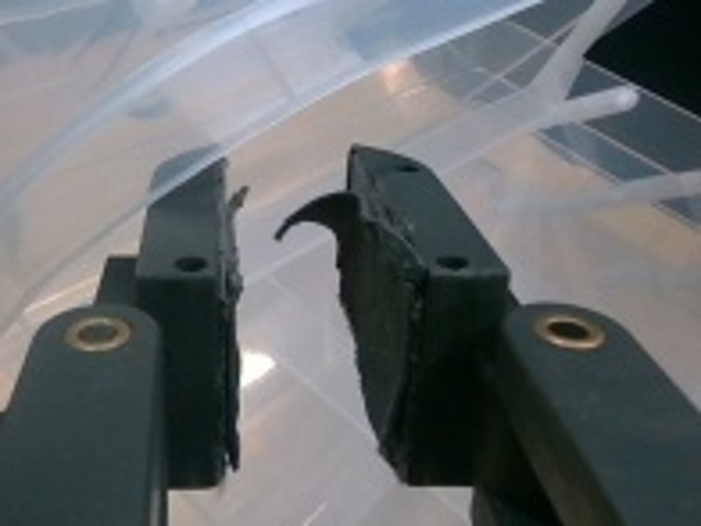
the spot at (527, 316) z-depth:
0.085 m.
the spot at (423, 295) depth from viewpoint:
0.086 m.
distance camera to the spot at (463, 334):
0.088 m.
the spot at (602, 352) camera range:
0.081 m.
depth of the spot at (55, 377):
0.068 m.
